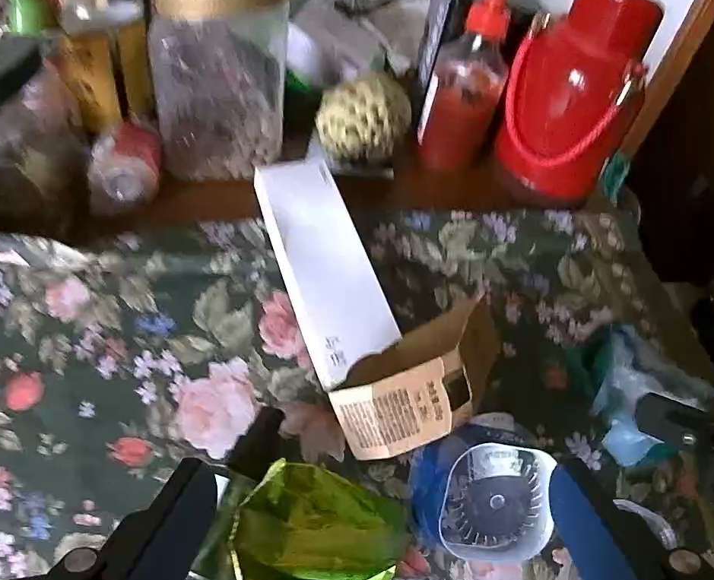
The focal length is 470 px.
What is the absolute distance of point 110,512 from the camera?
0.643ft

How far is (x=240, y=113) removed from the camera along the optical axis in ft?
1.026

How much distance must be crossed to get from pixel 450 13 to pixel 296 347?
272 mm

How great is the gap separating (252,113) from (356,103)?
2.98 inches

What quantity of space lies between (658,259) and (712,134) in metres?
0.560

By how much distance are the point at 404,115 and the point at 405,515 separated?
0.934ft

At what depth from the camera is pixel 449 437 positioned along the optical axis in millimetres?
203

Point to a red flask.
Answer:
[572,93]

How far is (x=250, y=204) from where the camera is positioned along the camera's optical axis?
0.328 meters

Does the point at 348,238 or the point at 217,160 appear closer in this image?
the point at 348,238

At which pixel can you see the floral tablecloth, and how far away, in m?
(1, 381), 0.226 m

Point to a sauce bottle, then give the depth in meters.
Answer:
[461,77], 0.318 meters

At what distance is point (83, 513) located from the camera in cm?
19.3

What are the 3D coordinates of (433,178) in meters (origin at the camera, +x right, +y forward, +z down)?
(0.061, 0.372, -0.092)

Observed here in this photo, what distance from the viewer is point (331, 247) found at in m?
0.279

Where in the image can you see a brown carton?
[420, 389]

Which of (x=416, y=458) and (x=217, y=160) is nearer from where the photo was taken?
(x=416, y=458)

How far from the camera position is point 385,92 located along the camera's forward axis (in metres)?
0.332

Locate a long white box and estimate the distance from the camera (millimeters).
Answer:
[324,272], 269 millimeters

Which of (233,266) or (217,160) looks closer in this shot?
(233,266)

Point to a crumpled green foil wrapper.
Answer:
[309, 542]

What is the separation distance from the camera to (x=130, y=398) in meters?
0.234

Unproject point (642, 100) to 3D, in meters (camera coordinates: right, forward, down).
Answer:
(0.201, 0.272, -0.143)
